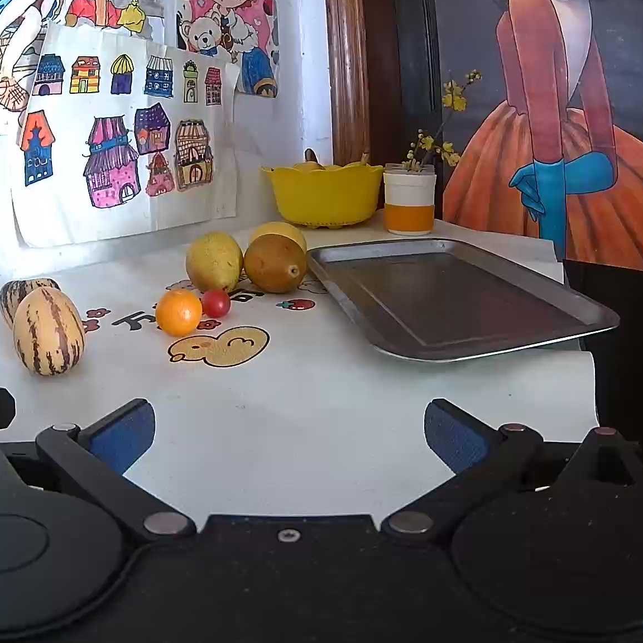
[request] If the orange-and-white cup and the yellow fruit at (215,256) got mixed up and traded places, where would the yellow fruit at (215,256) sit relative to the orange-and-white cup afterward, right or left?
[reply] Right.
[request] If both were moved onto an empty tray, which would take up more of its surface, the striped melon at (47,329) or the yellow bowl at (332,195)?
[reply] The yellow bowl.
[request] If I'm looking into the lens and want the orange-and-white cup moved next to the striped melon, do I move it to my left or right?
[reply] Right.
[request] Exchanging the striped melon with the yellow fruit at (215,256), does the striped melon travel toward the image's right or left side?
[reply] Right.
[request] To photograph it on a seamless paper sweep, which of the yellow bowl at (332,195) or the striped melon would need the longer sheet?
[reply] The yellow bowl.
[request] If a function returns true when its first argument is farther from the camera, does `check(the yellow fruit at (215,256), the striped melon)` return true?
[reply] Yes.
